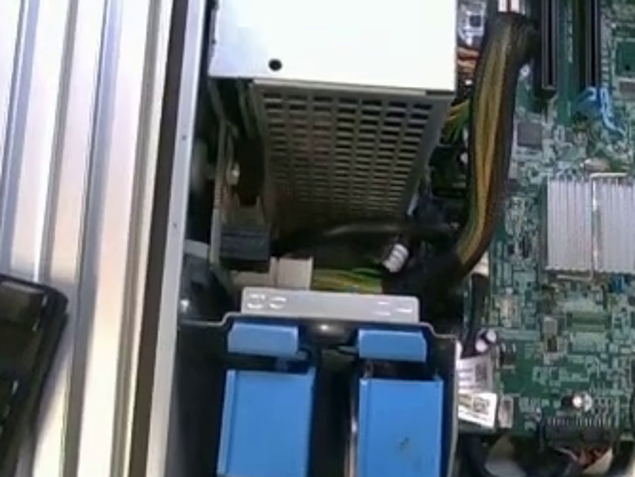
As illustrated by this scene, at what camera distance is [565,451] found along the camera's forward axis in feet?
0.985

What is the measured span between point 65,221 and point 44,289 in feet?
0.152

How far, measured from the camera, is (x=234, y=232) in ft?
0.673

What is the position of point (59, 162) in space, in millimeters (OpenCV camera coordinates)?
(-121, -35, 364)

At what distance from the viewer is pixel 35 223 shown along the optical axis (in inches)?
14.04

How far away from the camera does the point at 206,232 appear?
7.94 inches

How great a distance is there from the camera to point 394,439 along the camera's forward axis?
17.6 centimetres

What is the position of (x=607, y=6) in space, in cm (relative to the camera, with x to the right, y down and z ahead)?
(13.7, -10.9, 35.6)

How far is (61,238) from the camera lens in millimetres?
355

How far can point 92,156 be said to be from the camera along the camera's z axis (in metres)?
0.365

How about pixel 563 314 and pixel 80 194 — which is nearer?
pixel 563 314

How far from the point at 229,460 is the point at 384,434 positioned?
0.124ft

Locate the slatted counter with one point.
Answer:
[38, 73]

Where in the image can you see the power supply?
(343,16)

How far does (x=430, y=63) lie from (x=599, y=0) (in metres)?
0.207

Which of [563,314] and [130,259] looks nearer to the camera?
[563,314]

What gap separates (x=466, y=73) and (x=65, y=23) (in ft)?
0.659

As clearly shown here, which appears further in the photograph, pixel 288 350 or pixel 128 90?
pixel 128 90

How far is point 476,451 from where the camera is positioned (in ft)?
0.998
